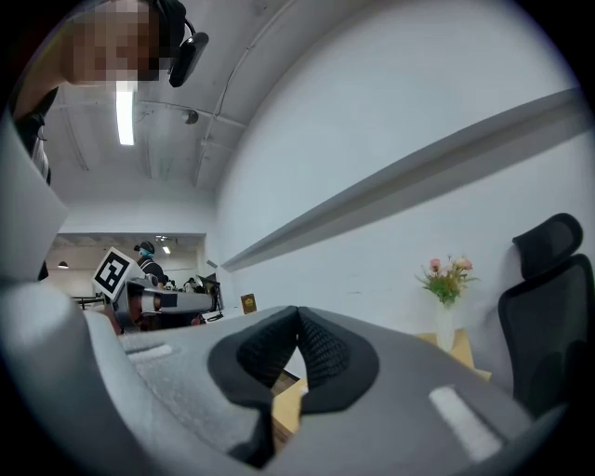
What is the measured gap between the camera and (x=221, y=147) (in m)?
1.936

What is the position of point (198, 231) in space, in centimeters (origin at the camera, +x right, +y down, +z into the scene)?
(-204.0, -12.7, 253.6)

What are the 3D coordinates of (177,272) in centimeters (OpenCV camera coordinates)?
(-557.8, 165.2, 521.3)

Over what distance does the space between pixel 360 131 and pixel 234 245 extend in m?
1.771

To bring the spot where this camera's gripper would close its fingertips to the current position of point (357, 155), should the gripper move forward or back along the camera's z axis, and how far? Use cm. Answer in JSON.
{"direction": "forward", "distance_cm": 46.9}

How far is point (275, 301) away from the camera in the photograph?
4.422 ft

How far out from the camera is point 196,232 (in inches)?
98.48

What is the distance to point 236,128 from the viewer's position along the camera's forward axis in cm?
170.7

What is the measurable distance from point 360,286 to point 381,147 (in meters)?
0.709

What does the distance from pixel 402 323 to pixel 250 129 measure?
2494mm

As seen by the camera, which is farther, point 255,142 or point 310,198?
point 255,142

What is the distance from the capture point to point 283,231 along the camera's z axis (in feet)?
3.723

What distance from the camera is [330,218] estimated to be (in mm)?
892

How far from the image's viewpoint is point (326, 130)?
700 mm

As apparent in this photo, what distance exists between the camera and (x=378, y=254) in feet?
2.179

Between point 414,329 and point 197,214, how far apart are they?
11.739 ft

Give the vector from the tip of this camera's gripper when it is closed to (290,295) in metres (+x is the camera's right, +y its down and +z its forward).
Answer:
(-0.056, 0.455, 1.067)

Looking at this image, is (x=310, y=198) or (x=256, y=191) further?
(x=256, y=191)

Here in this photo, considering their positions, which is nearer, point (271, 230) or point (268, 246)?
point (271, 230)

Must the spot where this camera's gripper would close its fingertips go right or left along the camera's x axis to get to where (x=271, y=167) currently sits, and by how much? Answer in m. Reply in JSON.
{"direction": "left", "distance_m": 0.225}

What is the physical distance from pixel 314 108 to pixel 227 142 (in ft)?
5.963

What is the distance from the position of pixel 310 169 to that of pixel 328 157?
13.3cm

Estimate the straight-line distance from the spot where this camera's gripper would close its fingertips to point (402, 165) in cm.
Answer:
68.7

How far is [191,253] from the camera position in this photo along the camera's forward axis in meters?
5.853

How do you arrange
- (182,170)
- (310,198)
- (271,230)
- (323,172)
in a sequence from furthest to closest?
(182,170) > (271,230) > (310,198) > (323,172)

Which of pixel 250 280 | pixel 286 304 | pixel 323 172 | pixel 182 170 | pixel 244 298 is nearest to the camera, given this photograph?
pixel 323 172

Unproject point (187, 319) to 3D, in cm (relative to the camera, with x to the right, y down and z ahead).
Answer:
(-16.5, 12.3, 16.0)
